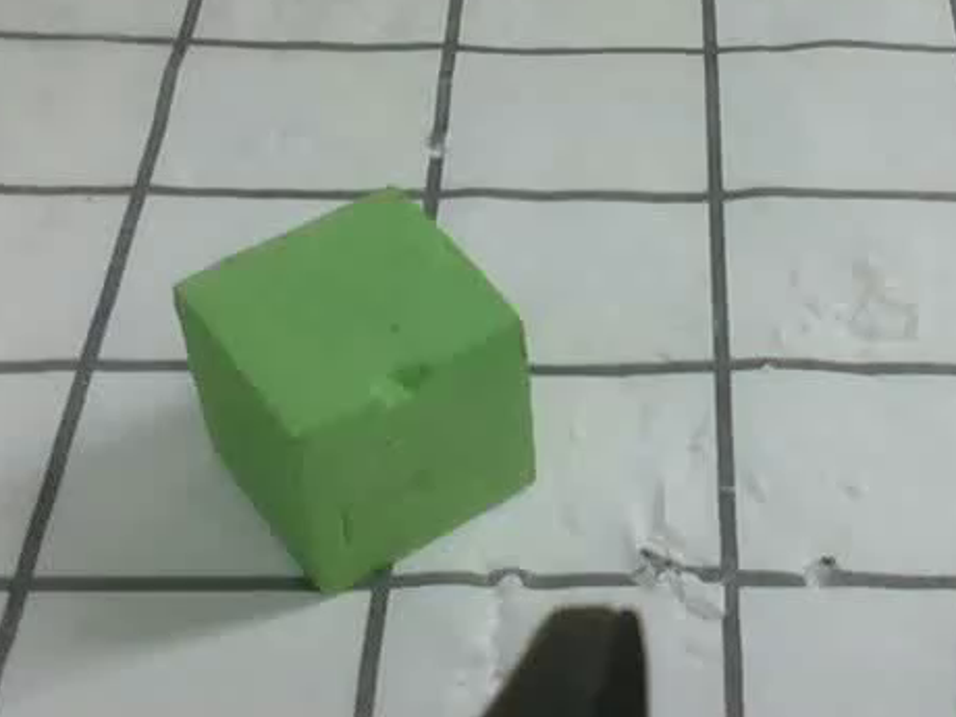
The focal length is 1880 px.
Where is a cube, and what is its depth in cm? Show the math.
Position in the image: (358, 341)
Edges: (291, 231), (441, 532)
Span in pixels = √((441 - 291)² + (532 - 231)²) = 336 px
True span ≈ 4.7 cm
Distance from the camera = focal length × true span / span in pixels = 1880 × 4.7 / 336 = 26.3 cm
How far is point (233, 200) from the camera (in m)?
0.323
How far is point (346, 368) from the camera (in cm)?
24.5
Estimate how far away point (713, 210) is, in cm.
32.6
